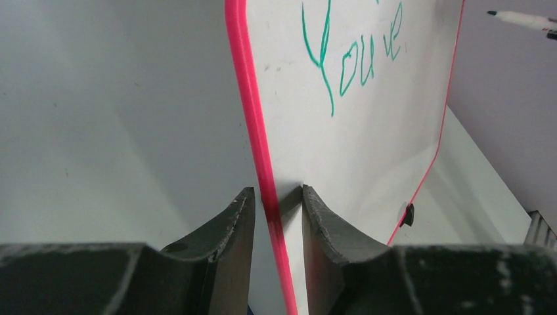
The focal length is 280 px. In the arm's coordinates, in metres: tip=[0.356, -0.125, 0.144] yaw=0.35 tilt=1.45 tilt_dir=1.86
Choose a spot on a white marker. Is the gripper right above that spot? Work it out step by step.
White marker: at (540, 23)
Where the gripper would land: (277, 193)
Gap right in the picture ≈ 0.195 m
Gap up in the picture ≈ 0.159 m
Picture right, in the arm's axes = (cos(yaw), sin(yaw)) = (cos(0.35), sin(0.35)) = (0.939, 0.343)
Picture up, in the arm's axes = (-sin(yaw), cos(yaw)) = (-0.343, 0.939)
Move = gap right * picture right + gap up * picture up = 0.195 * (0.939, 0.343) + 0.159 * (-0.343, 0.939) = (0.129, 0.216) m
Target = tip + move = (0.356, -0.125) + (0.129, 0.216) = (0.485, 0.091) m
Distance to move = sqrt(0.129^2 + 0.216^2) = 0.252 m
Lined up (within 0.02 m)? 0.252 >= 0.02, so no
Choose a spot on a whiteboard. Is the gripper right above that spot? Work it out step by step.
Whiteboard: at (343, 62)
Where the gripper would land: (277, 193)
Gap right in the picture ≈ 0.016 m
Gap up in the picture ≈ 0.063 m
Picture right, in the arm's axes = (cos(yaw), sin(yaw)) = (cos(0.35), sin(0.35)) = (0.939, 0.343)
Picture up, in the arm's axes = (-sin(yaw), cos(yaw)) = (-0.343, 0.939)
Move = gap right * picture right + gap up * picture up = 0.016 * (0.939, 0.343) + 0.063 * (-0.343, 0.939) = (-0.007, 0.065) m
Target = tip + move = (0.356, -0.125) + (-0.007, 0.065) = (0.349, -0.060) m
Distance to move = sqrt((-0.007)^2 + 0.065^2) = 0.065 m
Lined up (within 0.02 m)? 0.065 >= 0.02, so no
